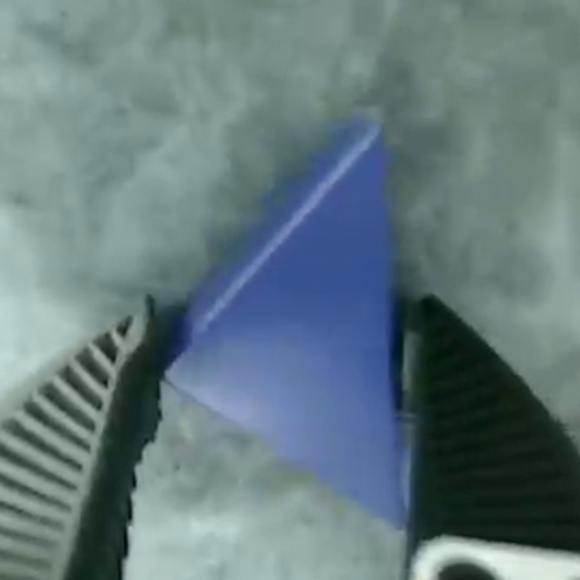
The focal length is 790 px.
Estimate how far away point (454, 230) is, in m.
0.112
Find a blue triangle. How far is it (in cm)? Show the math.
Pixel: (286, 356)
Opposite edges: (184, 332), (392, 322)
Apparent size = √((392 - 184)² + (332 - 322)²) = 208 px
True size ≈ 3.0 cm
Distance = focal length × true size / apparent size = 790 × 3.0 / 208 = 11.4 cm
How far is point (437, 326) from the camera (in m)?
0.113
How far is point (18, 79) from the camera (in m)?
0.102
